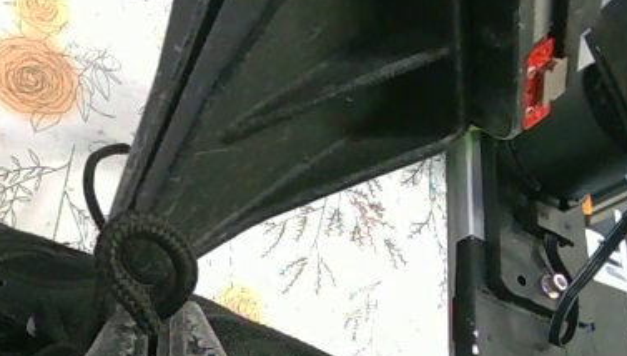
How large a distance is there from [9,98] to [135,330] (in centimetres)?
21.8

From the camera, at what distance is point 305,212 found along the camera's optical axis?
36.0 centimetres

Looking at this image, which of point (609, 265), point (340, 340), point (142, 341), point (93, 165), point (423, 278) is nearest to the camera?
point (142, 341)

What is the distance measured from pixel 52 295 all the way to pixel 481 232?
29.2cm

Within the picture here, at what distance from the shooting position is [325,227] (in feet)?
1.194

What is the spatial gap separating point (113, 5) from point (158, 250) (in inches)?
9.71

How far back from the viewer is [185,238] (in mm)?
141

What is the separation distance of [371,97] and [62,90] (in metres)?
0.197

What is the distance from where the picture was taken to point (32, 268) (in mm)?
190

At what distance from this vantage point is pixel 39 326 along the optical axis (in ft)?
0.559

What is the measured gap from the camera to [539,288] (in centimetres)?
41.6

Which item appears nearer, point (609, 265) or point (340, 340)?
point (340, 340)

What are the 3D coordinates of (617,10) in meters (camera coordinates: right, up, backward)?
(0.141, 0.079, -0.380)

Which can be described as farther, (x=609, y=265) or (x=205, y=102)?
(x=609, y=265)

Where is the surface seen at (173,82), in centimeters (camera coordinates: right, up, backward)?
(-2.8, 1.9, -14.0)

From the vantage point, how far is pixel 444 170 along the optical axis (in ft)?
1.424

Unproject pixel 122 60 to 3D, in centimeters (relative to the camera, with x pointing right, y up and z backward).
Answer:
(-9.3, 5.7, -34.1)

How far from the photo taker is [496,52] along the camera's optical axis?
14.9 cm

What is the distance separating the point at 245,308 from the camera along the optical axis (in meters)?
0.315

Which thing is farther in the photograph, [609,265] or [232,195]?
[609,265]

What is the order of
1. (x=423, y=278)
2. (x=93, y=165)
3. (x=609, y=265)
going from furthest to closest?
(x=609, y=265), (x=423, y=278), (x=93, y=165)

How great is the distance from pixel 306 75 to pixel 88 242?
0.564ft
